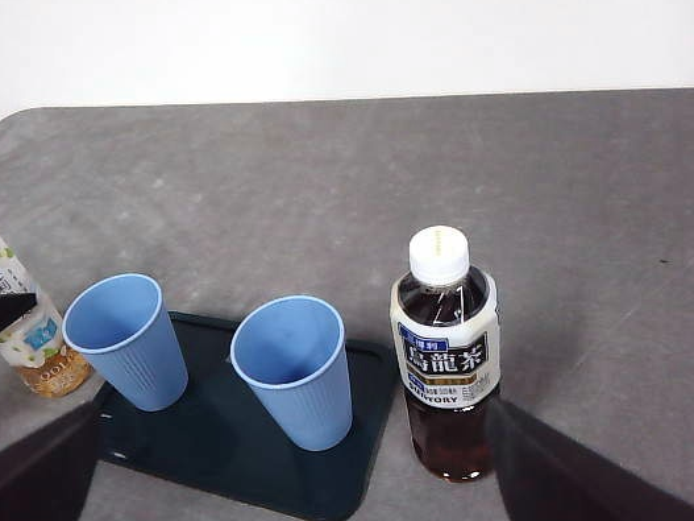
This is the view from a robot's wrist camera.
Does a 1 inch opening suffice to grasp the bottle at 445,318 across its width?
No

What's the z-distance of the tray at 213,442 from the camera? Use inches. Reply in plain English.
The camera is separated from the tray at 213,442 by 19.5 inches.

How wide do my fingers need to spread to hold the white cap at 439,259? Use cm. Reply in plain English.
The real-world width of the white cap at 439,259 is close to 2.9 centimeters.

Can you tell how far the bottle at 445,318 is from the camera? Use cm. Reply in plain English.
The bottle at 445,318 lies at roughly 32.0 centimeters from the camera.

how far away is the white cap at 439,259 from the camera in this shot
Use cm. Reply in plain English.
Looking through the camera, the white cap at 439,259 is about 30.8 centimeters away.

